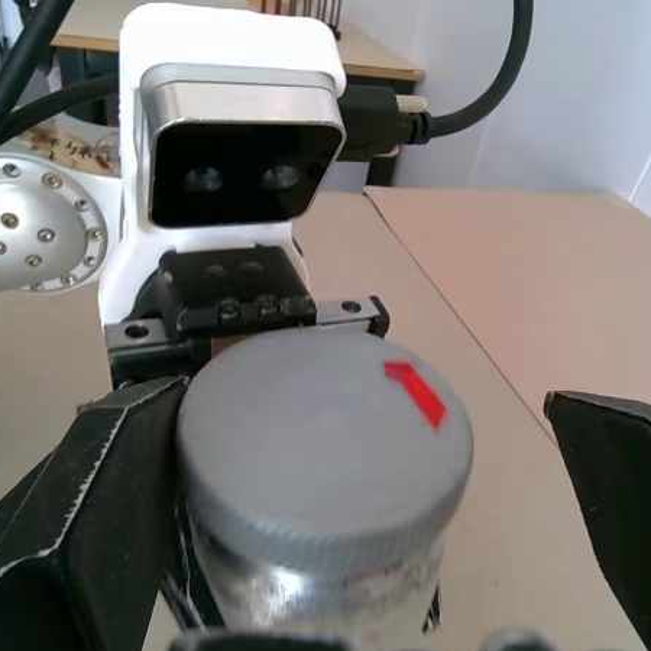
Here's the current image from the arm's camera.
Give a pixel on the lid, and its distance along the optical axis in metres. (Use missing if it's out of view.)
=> x=326, y=436, 0.09 m
